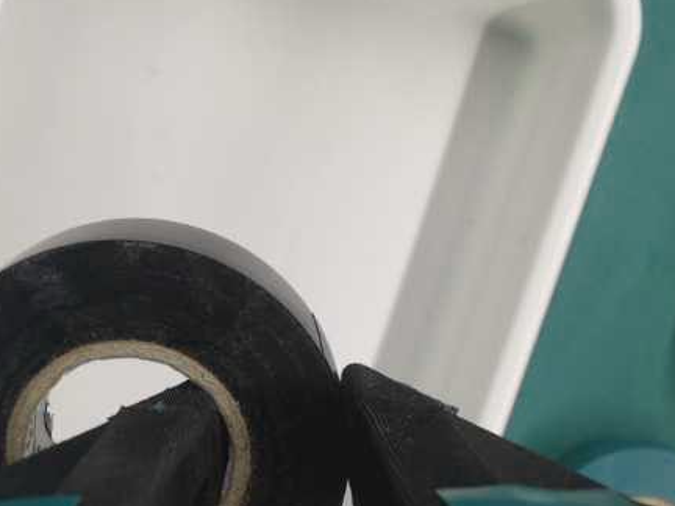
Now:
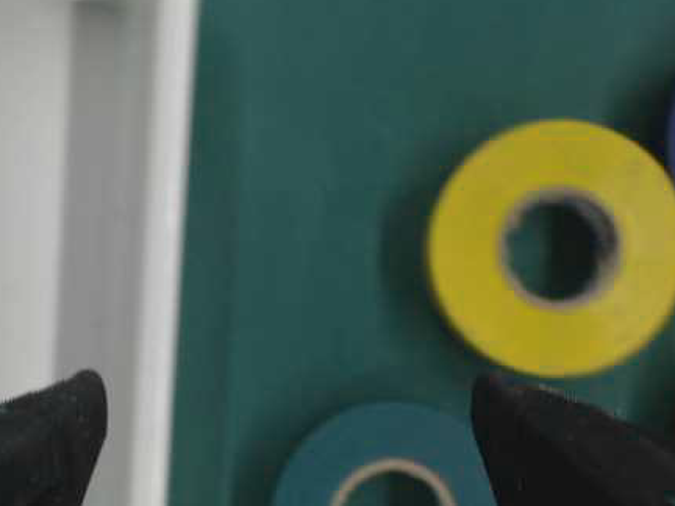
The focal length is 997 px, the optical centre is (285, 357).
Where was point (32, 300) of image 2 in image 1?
[377, 279]
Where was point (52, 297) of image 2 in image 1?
[395, 281]
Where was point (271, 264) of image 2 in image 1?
[586, 303]
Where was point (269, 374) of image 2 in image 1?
[558, 395]
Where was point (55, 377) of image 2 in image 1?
[379, 349]
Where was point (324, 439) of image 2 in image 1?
[602, 467]
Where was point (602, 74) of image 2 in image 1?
out of view
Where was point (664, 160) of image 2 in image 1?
out of view
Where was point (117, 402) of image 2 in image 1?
[434, 388]
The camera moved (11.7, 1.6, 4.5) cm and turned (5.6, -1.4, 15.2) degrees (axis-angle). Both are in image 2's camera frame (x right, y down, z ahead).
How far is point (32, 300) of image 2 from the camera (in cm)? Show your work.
Same point in image 1: (377, 279)
Lens distortion: small
With the camera's turn undone = (377, 279) rotated by (-5.6, 1.4, -15.2) degrees = (390, 351)
Shift in x = 390 - 32 = 358 px
Pixels from centre = 390 - 285 = 105 px
Depth = (focal length * move right - pixels from centre * move ahead) / shift = (997 * 11.7 - 105 * 4.5) / 358 = (11664.9 - 472.5) / 358 = 11192.4 / 358 = 31.3 cm
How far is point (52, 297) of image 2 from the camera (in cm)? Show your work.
Same point in image 1: (395, 281)
Lens distortion: small
With the camera's turn undone = (395, 281) rotated by (-5.6, 1.4, -15.2) degrees = (408, 348)
Shift in x = 408 - 52 = 356 px
Pixels from centre = 408 - 285 = 123 px
Depth = (focal length * move right - pixels from centre * move ahead) / shift = (997 * 11.7 - 123 * 4.5) / 356 = (11664.9 - 553.5) / 356 = 11111.4 / 356 = 31.2 cm
